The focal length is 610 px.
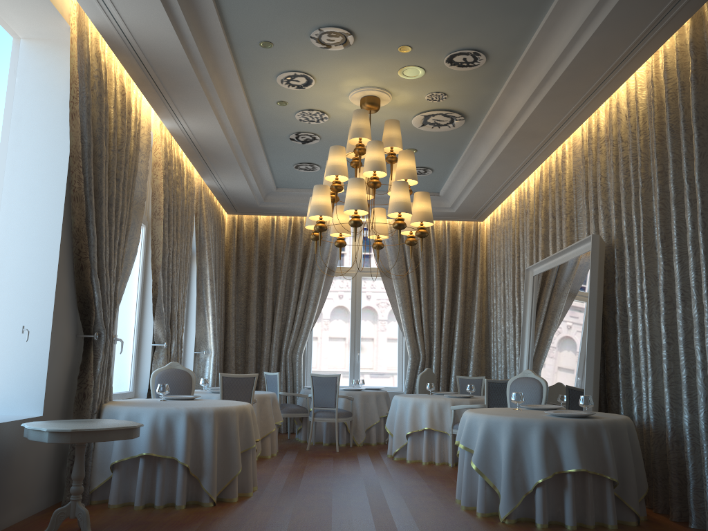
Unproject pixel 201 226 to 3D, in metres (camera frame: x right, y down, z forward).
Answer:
(-2.49, -0.64, 10.01)

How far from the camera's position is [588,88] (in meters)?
6.24

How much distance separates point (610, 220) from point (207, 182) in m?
6.04

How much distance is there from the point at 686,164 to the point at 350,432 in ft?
20.1

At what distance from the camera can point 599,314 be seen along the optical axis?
6226 mm

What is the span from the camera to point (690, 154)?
16.9ft

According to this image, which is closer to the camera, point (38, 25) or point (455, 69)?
point (38, 25)

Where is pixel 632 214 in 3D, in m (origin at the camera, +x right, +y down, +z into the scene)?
(2.75, -0.50, 6.06)

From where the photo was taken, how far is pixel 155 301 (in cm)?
781

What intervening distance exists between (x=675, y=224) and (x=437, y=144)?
3912 mm

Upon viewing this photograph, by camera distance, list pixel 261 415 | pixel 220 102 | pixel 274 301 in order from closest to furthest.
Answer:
pixel 220 102, pixel 261 415, pixel 274 301

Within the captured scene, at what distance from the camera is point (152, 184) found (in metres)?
7.65

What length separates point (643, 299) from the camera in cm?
587

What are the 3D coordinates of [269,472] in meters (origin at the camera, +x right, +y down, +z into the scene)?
(-0.96, 2.37, 7.02)

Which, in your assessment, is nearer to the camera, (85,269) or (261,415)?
(85,269)

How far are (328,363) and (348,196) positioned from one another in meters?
12.5

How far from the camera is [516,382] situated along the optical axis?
22.6 feet

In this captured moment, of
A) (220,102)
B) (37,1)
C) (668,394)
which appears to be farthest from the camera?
(220,102)

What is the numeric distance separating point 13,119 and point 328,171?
2987 mm

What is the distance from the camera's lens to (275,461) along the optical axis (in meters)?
7.84

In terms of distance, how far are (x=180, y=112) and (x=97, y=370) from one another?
10.2 feet

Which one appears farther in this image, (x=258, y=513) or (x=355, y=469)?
(x=355, y=469)

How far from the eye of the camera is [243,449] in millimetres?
5761
